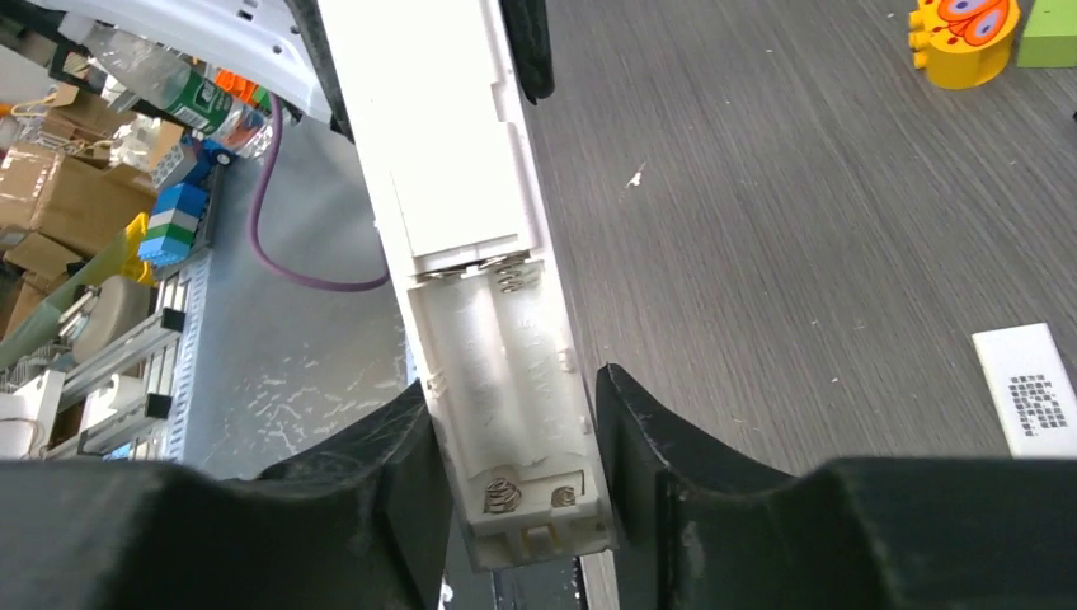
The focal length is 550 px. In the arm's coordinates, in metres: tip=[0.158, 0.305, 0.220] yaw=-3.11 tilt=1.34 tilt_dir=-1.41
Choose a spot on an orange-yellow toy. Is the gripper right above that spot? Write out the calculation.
Orange-yellow toy: at (963, 28)
Where the gripper would land: (718, 466)
Offset right in the image ≈ 0.168 m
Offset up in the image ≈ 0.211 m
Image right, in the arm's axes = (cos(yaw), sin(yaw)) = (cos(-3.11), sin(-3.11)) = (-1.000, -0.032)
Image up, in the arm's axes = (-sin(yaw), cos(yaw)) = (0.032, -1.000)
Move = offset right * image right + offset up * image up = 0.168 * (-1.000, -0.032) + 0.211 * (0.032, -1.000) = (-0.161, -0.216) m
Target = tip + move = (0.158, 0.305) + (-0.161, -0.216) = (-0.003, 0.089) m
Distance to move = sqrt((-0.161)^2 + (-0.216)^2) = 0.269 m
Lined up (within 0.02 m)? 0.269 >= 0.02, so no
